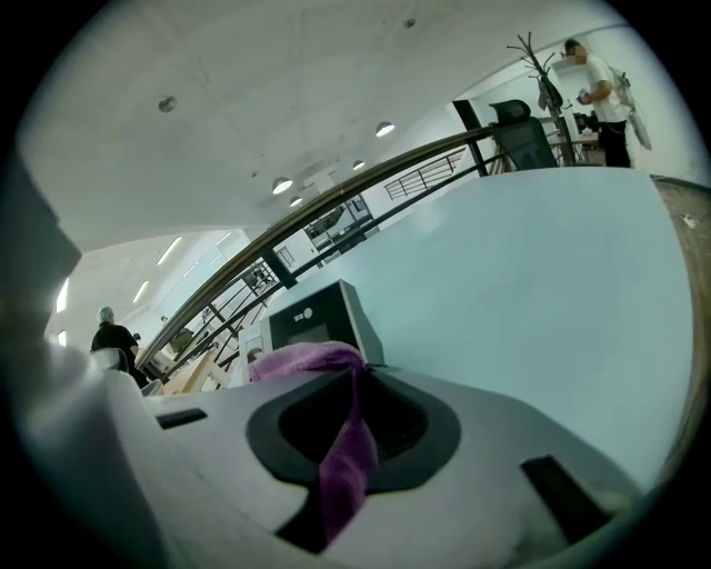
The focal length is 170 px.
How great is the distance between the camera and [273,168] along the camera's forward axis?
3868 mm

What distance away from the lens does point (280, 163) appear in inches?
152.66

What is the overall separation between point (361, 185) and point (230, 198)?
175.48 inches

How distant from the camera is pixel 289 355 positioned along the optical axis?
0.357ft

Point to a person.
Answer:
(600, 79)

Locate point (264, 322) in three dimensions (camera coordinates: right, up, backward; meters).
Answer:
(-0.098, -0.046, -0.166)

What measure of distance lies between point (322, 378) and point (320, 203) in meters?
0.750

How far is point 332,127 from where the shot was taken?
3554 millimetres

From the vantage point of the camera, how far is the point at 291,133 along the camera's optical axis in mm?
3099

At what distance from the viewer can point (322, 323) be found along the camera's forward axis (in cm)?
13.9

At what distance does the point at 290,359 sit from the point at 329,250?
0.738 metres

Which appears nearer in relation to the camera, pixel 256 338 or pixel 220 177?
pixel 256 338

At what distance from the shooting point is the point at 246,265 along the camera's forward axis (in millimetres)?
712

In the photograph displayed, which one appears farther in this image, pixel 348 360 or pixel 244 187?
pixel 244 187

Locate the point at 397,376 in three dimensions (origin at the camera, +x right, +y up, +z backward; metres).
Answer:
(0.024, -0.055, -0.087)

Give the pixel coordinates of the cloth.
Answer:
(334, 446)

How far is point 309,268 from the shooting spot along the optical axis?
795 mm

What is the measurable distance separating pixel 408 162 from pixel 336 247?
57.4 cm

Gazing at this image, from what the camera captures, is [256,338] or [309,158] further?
[309,158]
